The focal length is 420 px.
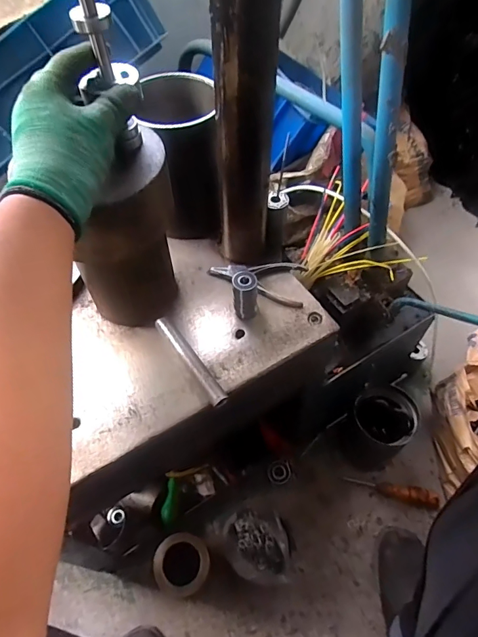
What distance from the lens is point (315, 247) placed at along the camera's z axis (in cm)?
68.1

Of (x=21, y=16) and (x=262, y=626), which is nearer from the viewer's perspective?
(x=21, y=16)

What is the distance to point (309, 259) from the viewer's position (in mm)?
685

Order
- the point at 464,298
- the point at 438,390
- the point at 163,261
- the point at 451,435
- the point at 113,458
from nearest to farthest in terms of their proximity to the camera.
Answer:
the point at 113,458, the point at 163,261, the point at 451,435, the point at 438,390, the point at 464,298

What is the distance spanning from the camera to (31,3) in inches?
22.58

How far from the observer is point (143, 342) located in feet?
1.799

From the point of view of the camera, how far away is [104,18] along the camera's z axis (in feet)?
1.093

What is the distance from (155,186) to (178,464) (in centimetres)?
60.2

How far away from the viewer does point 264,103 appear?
445mm

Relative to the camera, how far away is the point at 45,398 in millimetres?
245

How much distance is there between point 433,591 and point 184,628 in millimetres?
490

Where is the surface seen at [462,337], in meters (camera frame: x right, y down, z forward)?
(0.498, 0.043, 0.938)

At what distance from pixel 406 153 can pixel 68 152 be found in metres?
1.180

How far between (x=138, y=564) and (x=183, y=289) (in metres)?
0.544

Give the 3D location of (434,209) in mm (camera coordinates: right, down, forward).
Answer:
(622, -347, 1337)

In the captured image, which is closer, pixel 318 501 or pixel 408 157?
pixel 318 501

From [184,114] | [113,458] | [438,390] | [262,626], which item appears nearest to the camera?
[113,458]

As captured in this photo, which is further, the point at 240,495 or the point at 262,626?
the point at 240,495

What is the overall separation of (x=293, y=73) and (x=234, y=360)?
87.7cm

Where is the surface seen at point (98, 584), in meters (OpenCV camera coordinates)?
(-0.256, 0.483, 0.765)

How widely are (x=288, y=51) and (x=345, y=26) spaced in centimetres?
71.7

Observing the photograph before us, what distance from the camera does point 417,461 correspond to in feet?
2.936

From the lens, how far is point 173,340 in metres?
0.523
